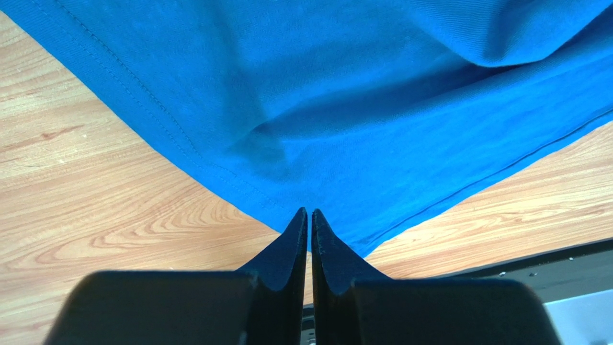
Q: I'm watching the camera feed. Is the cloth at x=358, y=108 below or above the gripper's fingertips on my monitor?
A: above
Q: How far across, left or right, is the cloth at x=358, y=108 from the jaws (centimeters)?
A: 2.3 right
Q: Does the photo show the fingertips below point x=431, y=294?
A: no
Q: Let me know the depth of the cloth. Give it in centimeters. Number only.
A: 14.7
